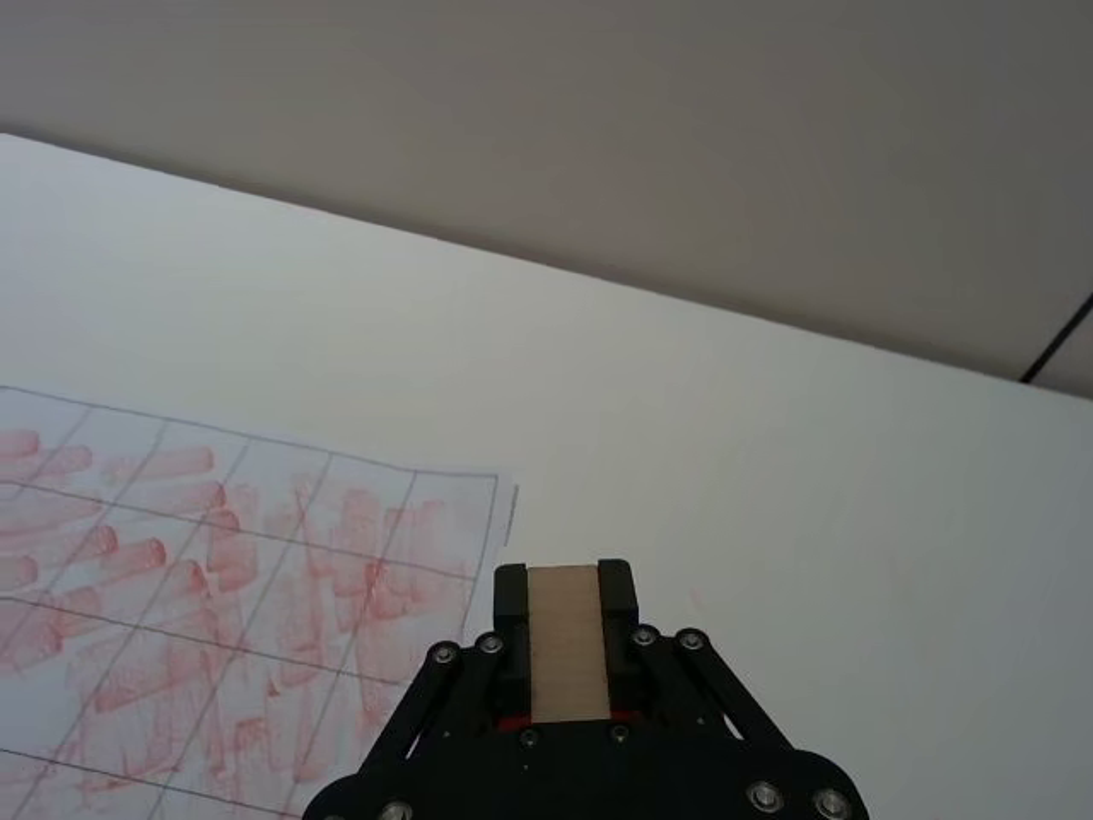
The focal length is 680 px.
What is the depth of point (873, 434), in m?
0.282
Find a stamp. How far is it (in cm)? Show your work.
Location: (566, 641)
Endpoints: (530, 644), (604, 641)
Size in the image = sqrt((604 - 530)**2 + (644 - 641)**2) = 74 px
True size ~ 1.6 cm
Depth = focal length * true size / size in the image = 680 * 1.6 / 74 = 14.7 cm
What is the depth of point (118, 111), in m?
0.346
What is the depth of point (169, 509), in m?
0.234
